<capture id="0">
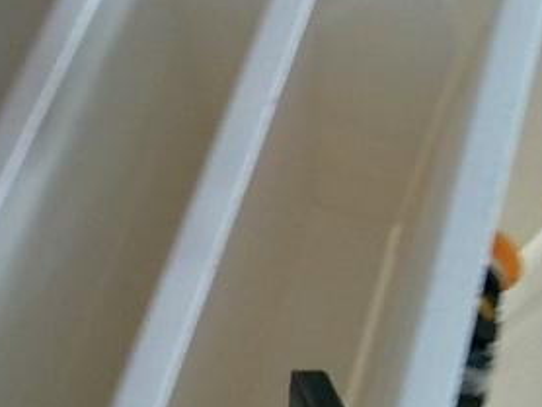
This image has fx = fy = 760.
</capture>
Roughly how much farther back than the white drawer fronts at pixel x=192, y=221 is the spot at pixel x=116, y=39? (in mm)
The spot at pixel x=116, y=39 sits 47 millimetres further back.
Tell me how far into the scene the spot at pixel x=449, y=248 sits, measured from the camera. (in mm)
It's 203 millimetres away.
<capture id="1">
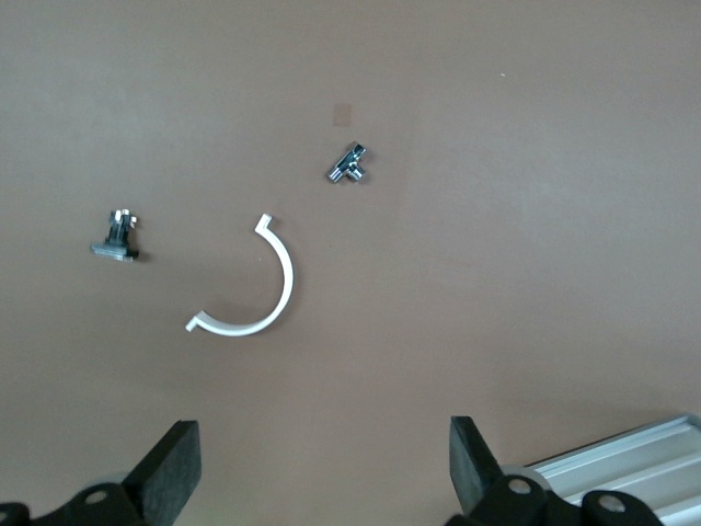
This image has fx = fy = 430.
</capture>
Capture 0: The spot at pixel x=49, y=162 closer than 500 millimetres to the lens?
yes
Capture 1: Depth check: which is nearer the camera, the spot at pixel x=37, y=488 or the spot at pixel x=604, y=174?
It's the spot at pixel x=604, y=174.
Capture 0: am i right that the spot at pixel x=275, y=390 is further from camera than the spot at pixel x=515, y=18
yes
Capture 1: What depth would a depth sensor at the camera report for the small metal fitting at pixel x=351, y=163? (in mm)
It's 556 millimetres away.
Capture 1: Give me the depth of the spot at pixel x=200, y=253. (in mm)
The depth is 590 millimetres.
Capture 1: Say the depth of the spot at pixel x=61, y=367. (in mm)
619 millimetres from the camera.
